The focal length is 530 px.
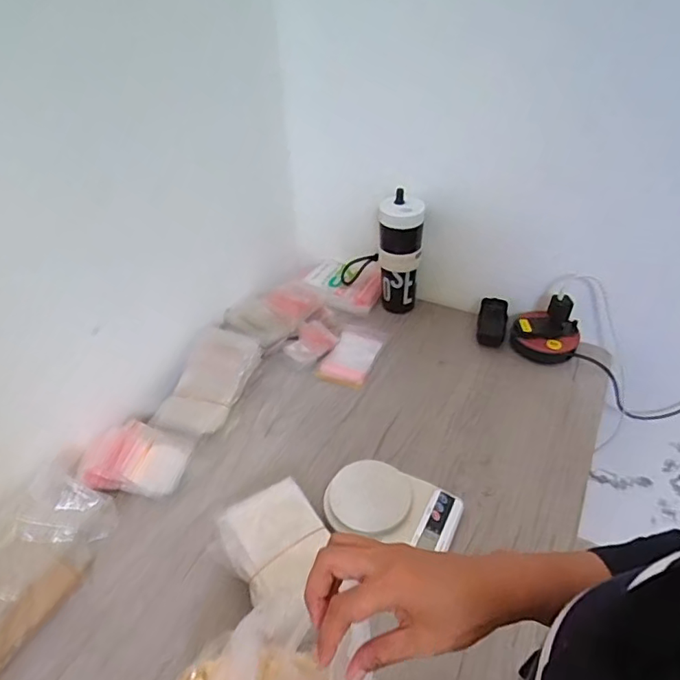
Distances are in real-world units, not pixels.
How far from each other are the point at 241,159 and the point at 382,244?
37.4 cm

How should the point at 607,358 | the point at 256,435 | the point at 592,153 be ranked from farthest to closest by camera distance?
the point at 607,358
the point at 256,435
the point at 592,153

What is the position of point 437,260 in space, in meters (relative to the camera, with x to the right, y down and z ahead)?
(0.197, -0.160, 1.078)

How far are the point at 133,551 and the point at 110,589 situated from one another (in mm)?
57

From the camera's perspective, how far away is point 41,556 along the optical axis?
0.67 metres

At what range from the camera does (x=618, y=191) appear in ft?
2.67

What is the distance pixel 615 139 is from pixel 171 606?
33.07 inches

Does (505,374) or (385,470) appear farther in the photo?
(505,374)

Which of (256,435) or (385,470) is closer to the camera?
(385,470)

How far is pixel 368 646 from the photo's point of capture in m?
0.37

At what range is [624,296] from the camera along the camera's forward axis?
1.01 meters

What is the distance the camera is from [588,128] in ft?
2.25

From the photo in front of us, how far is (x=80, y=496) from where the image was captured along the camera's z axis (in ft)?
2.37

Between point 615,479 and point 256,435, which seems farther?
point 615,479

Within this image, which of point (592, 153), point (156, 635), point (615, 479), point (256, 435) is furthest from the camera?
point (615, 479)

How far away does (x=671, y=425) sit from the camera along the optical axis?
108.1 cm

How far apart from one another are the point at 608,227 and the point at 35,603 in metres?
0.99

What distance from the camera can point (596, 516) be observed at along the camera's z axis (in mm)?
1306

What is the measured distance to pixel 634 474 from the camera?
120.6 centimetres

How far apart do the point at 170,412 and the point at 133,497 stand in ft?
0.48

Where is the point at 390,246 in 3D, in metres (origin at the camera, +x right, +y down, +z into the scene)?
(0.096, -0.178, 1.011)

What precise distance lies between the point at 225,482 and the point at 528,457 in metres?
0.47

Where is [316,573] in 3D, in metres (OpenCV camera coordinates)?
(-0.016, 0.165, 0.376)
